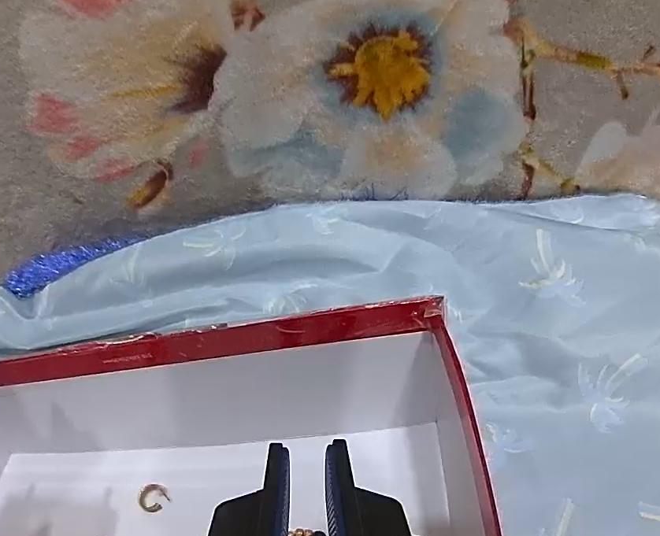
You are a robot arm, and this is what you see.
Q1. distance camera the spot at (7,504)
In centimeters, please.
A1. Approximately 25.8 centimeters.

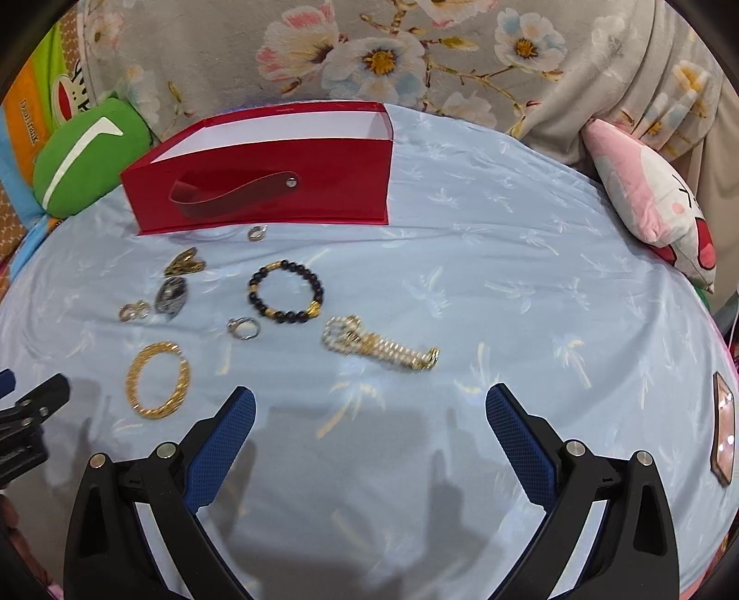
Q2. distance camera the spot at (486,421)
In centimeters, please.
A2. Approximately 15.5 centimeters.

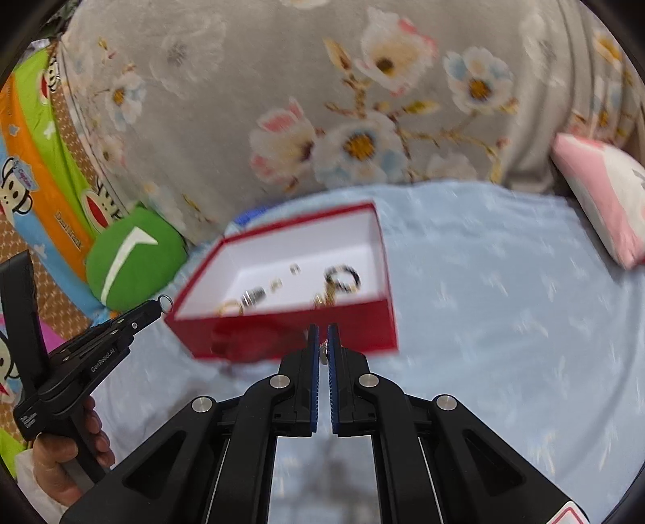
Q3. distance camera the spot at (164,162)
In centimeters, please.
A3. Approximately 52.0 centimeters.

